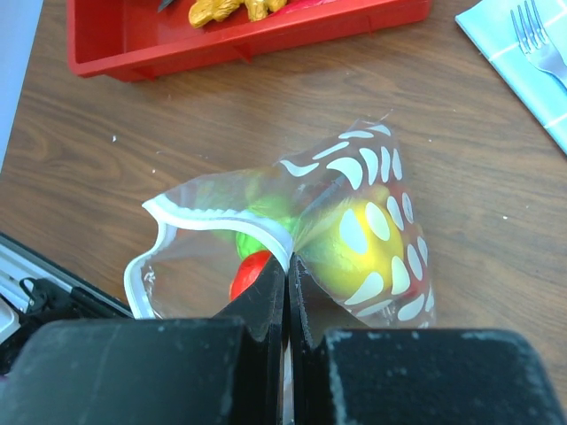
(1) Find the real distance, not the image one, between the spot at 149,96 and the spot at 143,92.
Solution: 0.011 meters.
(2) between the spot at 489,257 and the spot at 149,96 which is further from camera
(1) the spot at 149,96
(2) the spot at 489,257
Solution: (1)
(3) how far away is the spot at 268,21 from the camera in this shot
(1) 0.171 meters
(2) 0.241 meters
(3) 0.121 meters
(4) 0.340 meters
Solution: (4)
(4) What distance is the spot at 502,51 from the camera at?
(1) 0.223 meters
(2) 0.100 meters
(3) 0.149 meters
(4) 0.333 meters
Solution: (4)
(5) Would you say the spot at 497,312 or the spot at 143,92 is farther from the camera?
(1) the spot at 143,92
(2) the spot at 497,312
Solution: (1)
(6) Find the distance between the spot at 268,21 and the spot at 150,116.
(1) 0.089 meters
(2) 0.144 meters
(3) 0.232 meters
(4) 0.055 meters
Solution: (3)
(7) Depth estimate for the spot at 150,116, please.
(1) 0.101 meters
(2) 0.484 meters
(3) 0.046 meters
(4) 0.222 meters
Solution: (2)
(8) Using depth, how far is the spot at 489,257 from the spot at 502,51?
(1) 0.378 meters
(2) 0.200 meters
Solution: (2)
